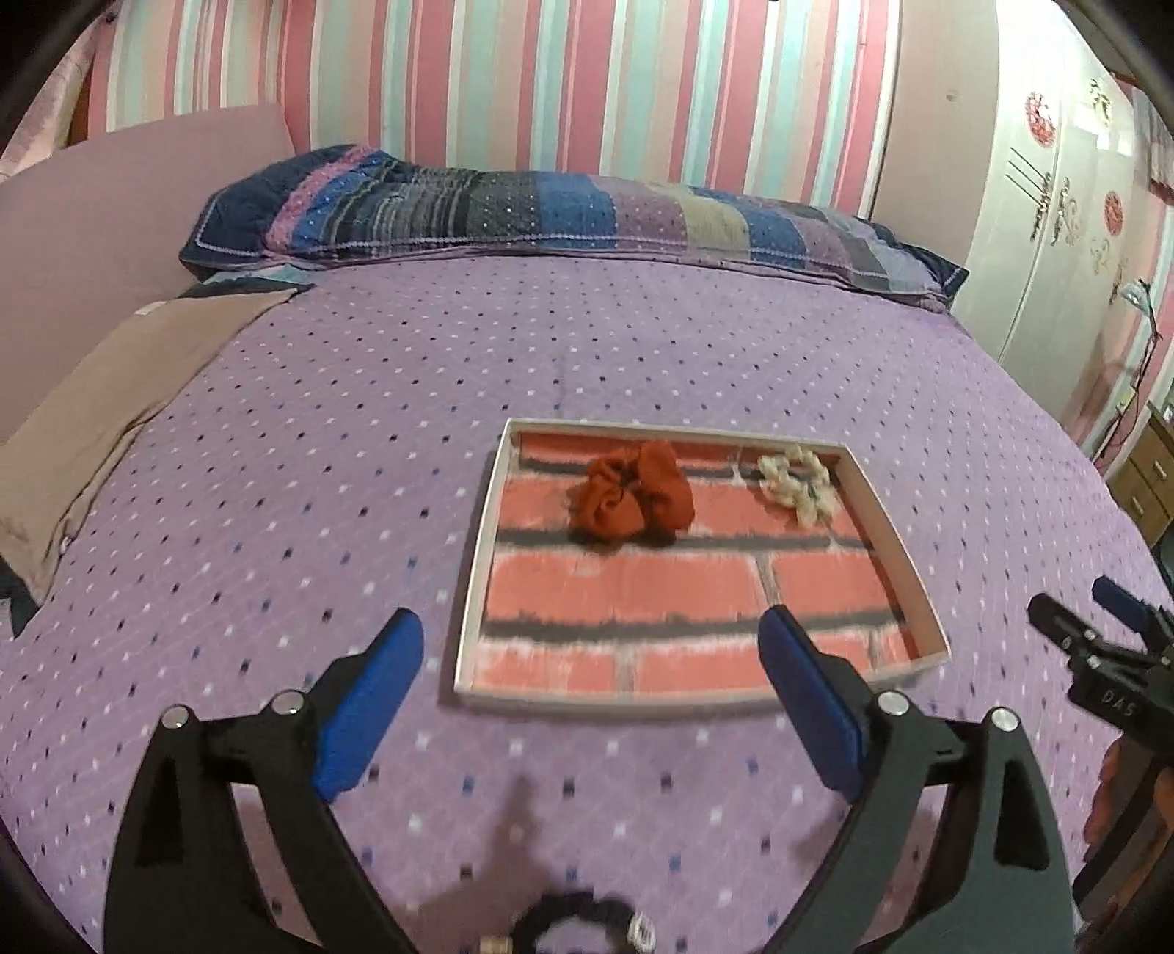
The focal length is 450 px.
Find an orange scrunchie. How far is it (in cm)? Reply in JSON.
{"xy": [633, 492], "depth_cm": 32.7}
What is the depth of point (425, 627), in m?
0.270
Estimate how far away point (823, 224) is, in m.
1.021
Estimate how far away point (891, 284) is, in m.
1.008
